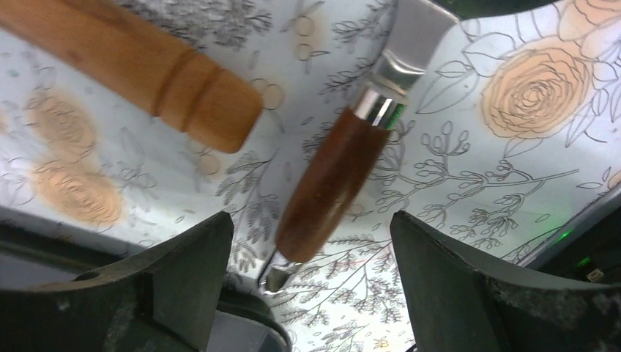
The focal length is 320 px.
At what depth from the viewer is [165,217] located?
0.569ft

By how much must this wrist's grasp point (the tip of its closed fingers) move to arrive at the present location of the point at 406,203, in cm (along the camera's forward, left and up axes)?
(0.8, -4.7, 0.6)

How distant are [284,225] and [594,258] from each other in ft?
0.500

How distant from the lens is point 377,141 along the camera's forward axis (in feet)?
0.421

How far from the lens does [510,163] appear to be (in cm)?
14.1

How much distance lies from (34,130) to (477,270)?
7.54 inches

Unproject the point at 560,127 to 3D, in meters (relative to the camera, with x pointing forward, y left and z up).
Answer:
(0.130, -0.103, 0.022)

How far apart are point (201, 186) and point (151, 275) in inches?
3.45

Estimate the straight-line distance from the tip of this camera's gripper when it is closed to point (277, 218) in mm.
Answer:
27

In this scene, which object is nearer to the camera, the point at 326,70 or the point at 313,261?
the point at 326,70

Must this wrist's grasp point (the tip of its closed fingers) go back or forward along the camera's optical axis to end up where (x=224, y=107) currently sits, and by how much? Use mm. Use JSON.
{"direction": "back", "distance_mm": 41}

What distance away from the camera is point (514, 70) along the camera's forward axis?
0.119 meters

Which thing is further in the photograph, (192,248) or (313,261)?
(313,261)

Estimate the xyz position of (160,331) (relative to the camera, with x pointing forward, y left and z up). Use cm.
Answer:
(8.0, 3.9, -3.9)

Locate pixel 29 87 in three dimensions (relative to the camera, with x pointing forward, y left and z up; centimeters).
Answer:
(13.6, 12.3, 4.0)

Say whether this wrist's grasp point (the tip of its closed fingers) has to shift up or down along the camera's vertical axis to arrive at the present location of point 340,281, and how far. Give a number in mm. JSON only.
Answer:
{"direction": "down", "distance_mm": 45}

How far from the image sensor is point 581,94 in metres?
0.122

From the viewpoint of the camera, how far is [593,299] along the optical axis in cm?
4.4

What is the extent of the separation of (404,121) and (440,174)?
3.3 centimetres

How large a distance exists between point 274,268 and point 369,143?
10.2 centimetres

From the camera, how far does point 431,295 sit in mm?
98

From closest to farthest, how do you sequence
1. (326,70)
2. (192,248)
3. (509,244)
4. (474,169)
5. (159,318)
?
(159,318), (192,248), (326,70), (474,169), (509,244)

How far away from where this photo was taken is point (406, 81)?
124mm

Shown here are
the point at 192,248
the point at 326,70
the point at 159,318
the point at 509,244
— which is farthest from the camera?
the point at 509,244

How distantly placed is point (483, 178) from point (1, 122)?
0.226m

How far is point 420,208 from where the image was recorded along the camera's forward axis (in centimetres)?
15.9

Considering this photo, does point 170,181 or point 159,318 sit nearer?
point 159,318
